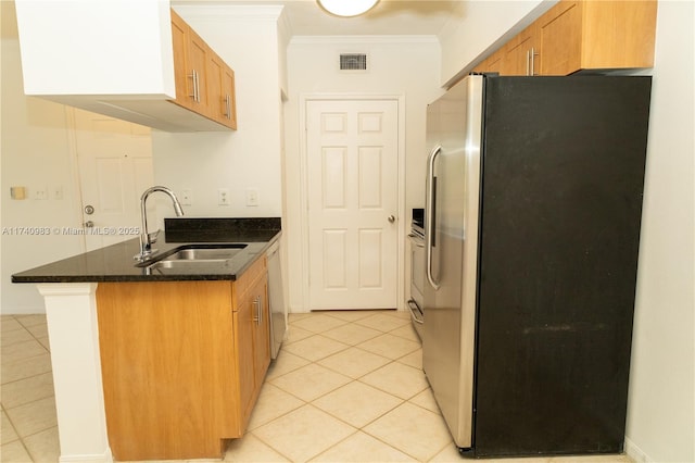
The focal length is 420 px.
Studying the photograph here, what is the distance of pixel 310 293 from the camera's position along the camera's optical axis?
4090 mm

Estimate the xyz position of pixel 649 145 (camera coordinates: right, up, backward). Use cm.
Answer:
(128, 37, -179)

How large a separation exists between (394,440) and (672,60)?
205 centimetres

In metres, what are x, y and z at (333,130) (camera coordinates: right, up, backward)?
(-0.13, 0.93, -3.91)

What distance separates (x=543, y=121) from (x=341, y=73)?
8.00 feet

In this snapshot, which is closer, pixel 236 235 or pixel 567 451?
pixel 567 451

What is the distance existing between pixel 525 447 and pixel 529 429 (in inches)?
3.4

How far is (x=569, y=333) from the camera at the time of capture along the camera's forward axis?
188 cm

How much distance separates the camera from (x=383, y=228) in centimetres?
403

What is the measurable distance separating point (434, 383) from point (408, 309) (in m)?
1.44

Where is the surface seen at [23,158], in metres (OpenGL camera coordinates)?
(-2.95, 0.67, -3.86)

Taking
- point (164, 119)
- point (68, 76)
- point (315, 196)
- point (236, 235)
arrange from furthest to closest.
point (315, 196)
point (236, 235)
point (164, 119)
point (68, 76)

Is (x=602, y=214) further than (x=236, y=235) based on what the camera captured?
No

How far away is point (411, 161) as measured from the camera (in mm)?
3955

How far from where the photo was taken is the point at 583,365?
1896mm

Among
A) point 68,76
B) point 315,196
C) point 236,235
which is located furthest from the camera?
point 315,196

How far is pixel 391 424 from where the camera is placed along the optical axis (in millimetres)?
2234

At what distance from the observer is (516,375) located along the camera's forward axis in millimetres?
1897

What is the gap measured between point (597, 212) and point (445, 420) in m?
1.25

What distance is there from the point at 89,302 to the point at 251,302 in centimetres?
72

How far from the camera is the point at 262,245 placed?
255cm

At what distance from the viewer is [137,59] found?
175cm

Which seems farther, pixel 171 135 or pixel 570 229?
pixel 171 135
